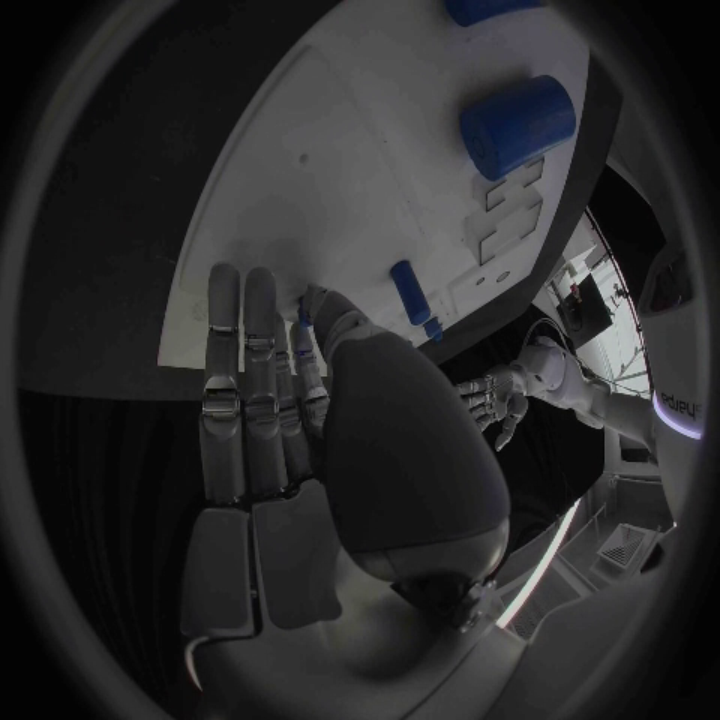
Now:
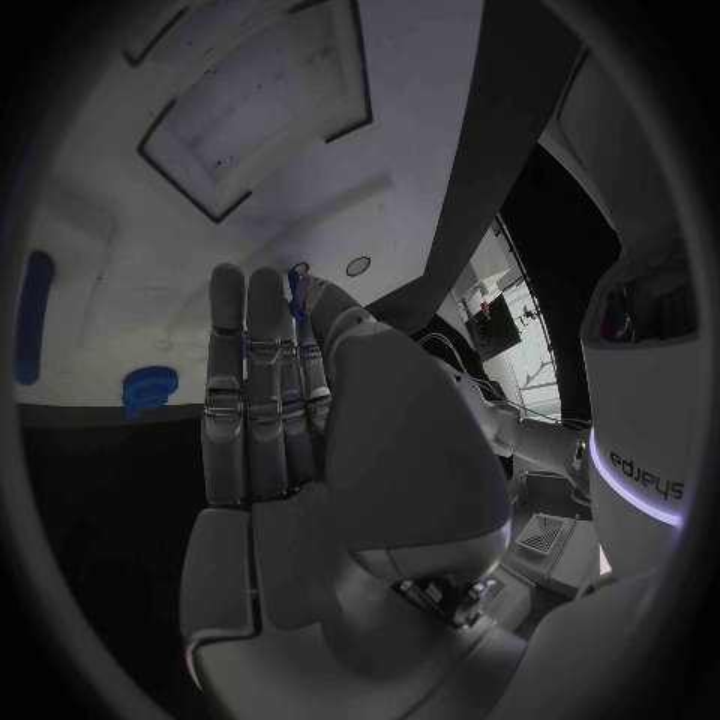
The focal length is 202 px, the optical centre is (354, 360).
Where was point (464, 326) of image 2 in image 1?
[555, 311]
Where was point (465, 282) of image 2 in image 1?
[556, 269]
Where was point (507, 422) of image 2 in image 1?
[599, 395]
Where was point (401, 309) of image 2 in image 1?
[511, 300]
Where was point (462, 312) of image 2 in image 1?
[553, 297]
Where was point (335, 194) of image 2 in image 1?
[506, 246]
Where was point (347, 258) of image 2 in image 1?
[499, 273]
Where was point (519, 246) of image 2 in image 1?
[601, 223]
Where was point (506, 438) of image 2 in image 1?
[598, 410]
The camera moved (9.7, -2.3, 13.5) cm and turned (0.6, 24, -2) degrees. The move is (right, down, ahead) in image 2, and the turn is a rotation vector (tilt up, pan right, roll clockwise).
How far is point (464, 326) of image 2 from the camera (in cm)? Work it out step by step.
Match in image 1: (555, 311)
Lens distortion: too large to triangulate
Depth by eye ≈ 152.6 cm
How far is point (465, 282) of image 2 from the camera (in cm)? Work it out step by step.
Match in image 1: (556, 269)
Lens distortion: too large to triangulate
Depth by eye ≈ 139.4 cm
